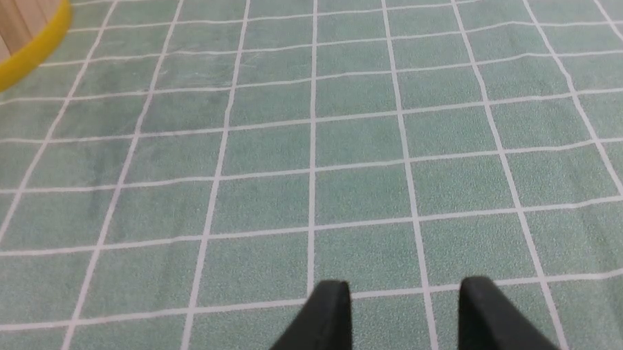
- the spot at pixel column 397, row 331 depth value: 24 cm
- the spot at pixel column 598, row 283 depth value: 25 cm
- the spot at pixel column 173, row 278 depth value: 28 cm
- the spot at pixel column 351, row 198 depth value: 30 cm
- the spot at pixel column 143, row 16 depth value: 46 cm
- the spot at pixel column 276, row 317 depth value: 26 cm
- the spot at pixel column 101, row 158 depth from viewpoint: 35 cm
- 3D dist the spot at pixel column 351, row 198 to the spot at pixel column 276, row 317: 7 cm
